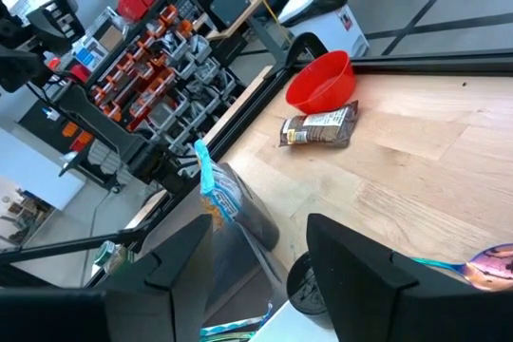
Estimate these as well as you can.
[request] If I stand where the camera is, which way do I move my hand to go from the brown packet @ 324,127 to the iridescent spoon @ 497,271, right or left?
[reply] right
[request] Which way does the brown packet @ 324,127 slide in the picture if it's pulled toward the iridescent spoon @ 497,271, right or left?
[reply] right
